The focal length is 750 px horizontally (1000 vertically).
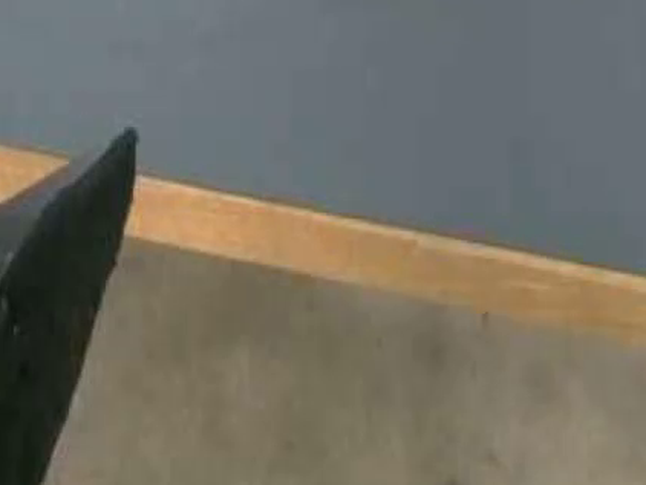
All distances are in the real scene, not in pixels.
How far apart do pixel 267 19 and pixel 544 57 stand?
10.9cm

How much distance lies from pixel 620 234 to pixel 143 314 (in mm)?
887

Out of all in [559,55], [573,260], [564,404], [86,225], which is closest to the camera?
[86,225]

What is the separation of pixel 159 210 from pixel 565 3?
18.4 centimetres

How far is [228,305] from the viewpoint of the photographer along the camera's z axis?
3.570 feet

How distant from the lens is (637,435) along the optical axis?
1106mm

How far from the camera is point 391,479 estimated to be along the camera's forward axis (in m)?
1.000

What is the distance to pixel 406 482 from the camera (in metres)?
1.001

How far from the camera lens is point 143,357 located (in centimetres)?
102.5

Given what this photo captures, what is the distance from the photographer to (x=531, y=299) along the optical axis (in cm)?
24.6

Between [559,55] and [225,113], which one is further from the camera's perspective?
[559,55]

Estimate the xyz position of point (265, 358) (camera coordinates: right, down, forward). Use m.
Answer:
(-0.080, 0.120, 1.055)

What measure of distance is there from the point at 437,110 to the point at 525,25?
63 millimetres

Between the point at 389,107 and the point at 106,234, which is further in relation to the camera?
the point at 389,107

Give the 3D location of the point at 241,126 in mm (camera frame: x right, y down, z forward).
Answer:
(-26, -28, 239)

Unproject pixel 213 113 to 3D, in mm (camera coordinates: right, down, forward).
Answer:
(-35, -31, 239)

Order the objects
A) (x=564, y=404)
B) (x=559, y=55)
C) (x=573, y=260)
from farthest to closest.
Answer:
1. (x=564, y=404)
2. (x=559, y=55)
3. (x=573, y=260)

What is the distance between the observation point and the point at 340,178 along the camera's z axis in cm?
23.6

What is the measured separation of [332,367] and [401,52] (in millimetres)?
820

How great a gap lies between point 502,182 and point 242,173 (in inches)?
3.41

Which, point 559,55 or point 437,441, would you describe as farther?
point 437,441

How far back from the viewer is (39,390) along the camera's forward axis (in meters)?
0.099

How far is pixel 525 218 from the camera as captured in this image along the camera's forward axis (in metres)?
0.242
